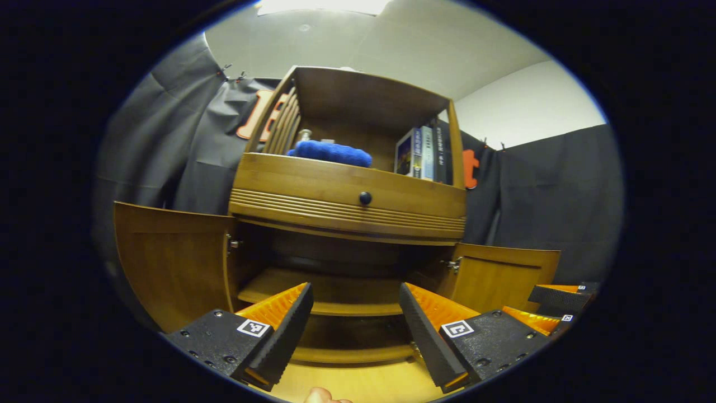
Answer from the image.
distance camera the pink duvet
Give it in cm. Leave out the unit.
no pink duvet in view
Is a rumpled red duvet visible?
nope
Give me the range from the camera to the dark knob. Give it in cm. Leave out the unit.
32.9
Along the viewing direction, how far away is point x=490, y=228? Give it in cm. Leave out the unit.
81.6
